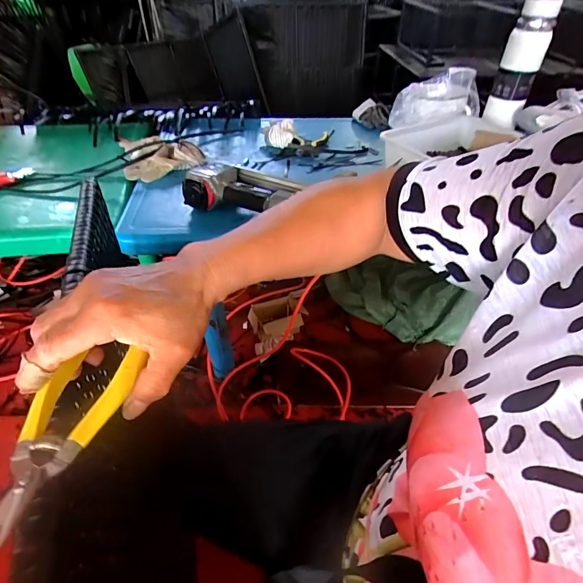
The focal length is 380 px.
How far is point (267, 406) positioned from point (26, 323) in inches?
31.63

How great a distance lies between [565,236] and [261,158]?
741 millimetres

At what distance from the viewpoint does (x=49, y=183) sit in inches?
32.09

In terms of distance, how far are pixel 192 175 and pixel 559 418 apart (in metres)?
0.629

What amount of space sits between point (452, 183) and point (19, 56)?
48.21 inches

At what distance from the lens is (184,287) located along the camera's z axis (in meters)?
0.252

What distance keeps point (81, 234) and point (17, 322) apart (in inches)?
38.49

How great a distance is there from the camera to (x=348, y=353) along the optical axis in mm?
1104

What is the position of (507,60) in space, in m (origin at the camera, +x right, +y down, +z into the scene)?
(0.477, -0.506, 0.892)

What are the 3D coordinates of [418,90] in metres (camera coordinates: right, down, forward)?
(0.325, -0.510, 1.025)

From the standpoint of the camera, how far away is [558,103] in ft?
3.136

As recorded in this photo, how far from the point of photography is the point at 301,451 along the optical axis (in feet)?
1.384

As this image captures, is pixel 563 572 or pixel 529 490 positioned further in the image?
pixel 529 490

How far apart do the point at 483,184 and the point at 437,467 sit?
18.8cm

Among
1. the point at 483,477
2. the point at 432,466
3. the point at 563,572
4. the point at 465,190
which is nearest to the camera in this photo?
the point at 563,572

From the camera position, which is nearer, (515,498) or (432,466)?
(515,498)

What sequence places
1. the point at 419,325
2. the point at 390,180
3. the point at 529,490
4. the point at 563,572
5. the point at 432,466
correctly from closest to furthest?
the point at 563,572 → the point at 529,490 → the point at 432,466 → the point at 390,180 → the point at 419,325

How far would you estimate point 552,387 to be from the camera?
189mm

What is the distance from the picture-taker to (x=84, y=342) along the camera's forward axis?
0.723 ft

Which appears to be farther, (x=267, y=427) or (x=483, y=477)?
(x=267, y=427)

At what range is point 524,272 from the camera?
0.236 meters

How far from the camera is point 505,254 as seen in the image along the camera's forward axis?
0.262 metres

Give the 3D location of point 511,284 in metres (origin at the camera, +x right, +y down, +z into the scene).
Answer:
(0.140, -0.004, 0.245)
